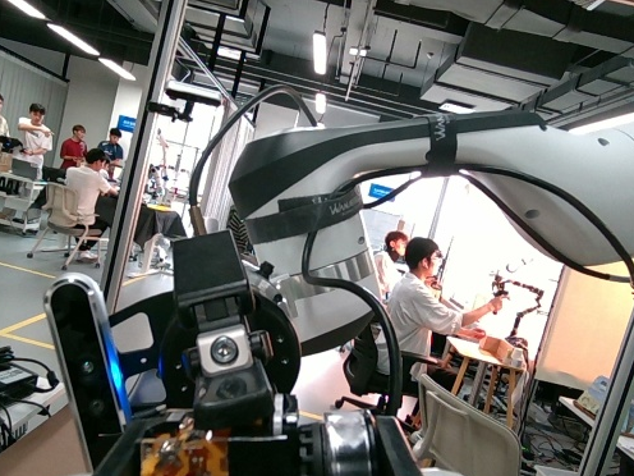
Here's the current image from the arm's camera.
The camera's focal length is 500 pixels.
Q: How far away from the viewer does the spot at pixel (x=136, y=172) sit? No need to be exact.
A: Estimated at 1073 mm.
Q: Which of the spot at pixel (x=208, y=241) or the spot at pixel (x=252, y=191) is the shorter distance from the camera?
A: The spot at pixel (x=208, y=241) is closer to the camera.
Q: how far away is the spot at pixel (x=169, y=351) from the camera in this shot
No need to be exact.
A: Maybe 212 mm.
Q: Please tell me the depth of the spot at pixel (x=367, y=466) as seen from the camera. No need to be exact.
A: Somewhere near 131 mm.
Q: What's the straight distance from the spot at pixel (x=136, y=172) over to the spot at pixel (x=252, y=191)? No need to be exact.
A: Roughly 766 mm in a straight line.
Q: The spot at pixel (x=208, y=241) from the spot at pixel (x=290, y=230), distance? No need to be exact.
A: Approximately 174 mm.
